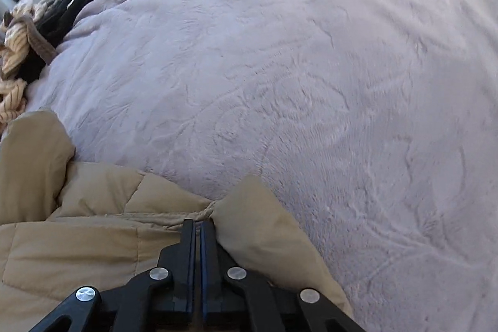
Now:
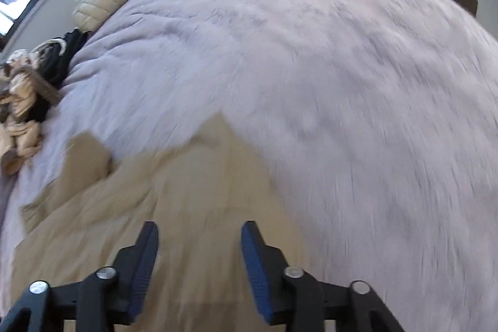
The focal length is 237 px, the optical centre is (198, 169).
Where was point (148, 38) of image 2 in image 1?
out of view
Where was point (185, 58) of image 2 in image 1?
[216, 14]
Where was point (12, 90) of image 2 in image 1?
[5, 42]
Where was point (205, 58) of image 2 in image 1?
[251, 17]
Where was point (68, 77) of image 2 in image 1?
[69, 33]
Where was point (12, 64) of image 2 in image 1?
[14, 14]
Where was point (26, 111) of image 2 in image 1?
[15, 68]
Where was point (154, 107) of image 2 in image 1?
[150, 83]
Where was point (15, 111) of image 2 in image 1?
[3, 66]
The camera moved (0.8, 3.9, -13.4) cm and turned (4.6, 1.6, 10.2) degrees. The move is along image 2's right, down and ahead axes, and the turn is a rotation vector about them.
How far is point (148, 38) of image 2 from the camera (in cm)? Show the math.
Match in image 1: out of view, so can't triangulate
Estimated depth ~ 42.7 cm
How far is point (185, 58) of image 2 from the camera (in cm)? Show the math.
Match in image 1: (216, 14)
Lens distortion: too large to triangulate
Estimated depth ~ 32.9 cm
